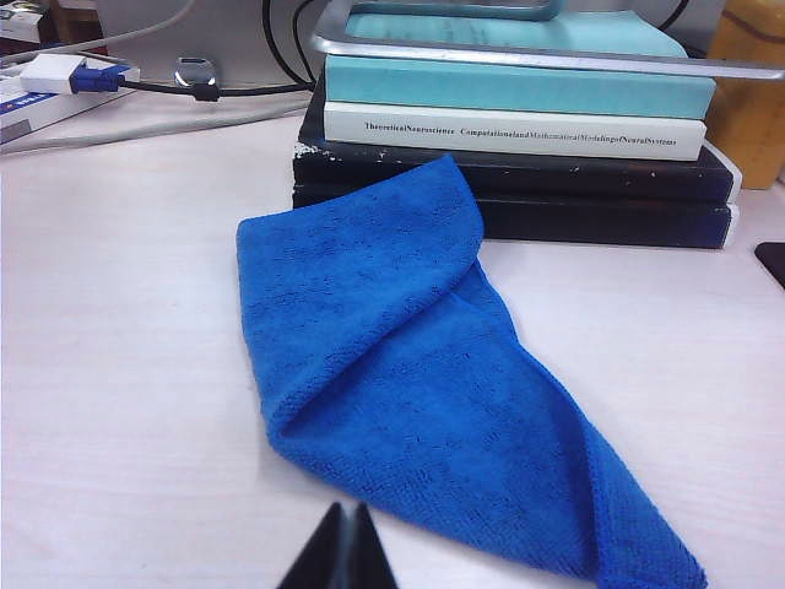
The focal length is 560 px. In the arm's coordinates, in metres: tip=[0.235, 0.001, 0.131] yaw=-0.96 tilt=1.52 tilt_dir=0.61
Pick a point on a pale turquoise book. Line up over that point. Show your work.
Pale turquoise book: pixel (515, 76)
Where the gripper would land: below the image
Gap right in the image ≈ 0.079 m
Gap up in the image ≈ 0.324 m
Image right, in the arm's axes = (cos(yaw), sin(yaw)) = (cos(-0.96), sin(-0.96)) = (0.574, -0.819)
Image up, in the arm's axes = (-sin(yaw), cos(yaw)) = (0.819, 0.574)
Move = gap right * image right + gap up * image up = 0.079 * (0.574, -0.819) + 0.324 * (0.819, 0.574) = (0.311, 0.121) m
Target = tip + move = (0.235, 0.001) + (0.311, 0.121) = (0.546, 0.122) m
Length of the move = sqrt(0.311^2 + 0.121^2) = 0.334 m
Already lined up (within 0.02 m)? 0.334 >= 0.02, so no
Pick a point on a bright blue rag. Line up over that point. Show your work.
Bright blue rag: pixel (417, 393)
Where the gripper would land: below the image
Gap right in the image ≈ 0.018 m
Gap up in the image ≈ 0.128 m
Image right, in the arm's axes = (cos(yaw), sin(yaw)) = (cos(-0.96), sin(-0.96)) = (0.574, -0.819)
Image up, in the arm's axes = (-sin(yaw), cos(yaw)) = (0.819, 0.574)
Move = gap right * image right + gap up * image up = 0.018 * (0.574, -0.819) + 0.128 * (0.819, 0.574) = (0.115, 0.059) m
Target = tip + move = (0.235, 0.001) + (0.115, 0.059) = (0.350, 0.060) m
Length of the move = sqrt(0.115^2 + 0.059^2) = 0.129 m
Already lined up (within 0.02 m)? 0.129 >= 0.02, so no
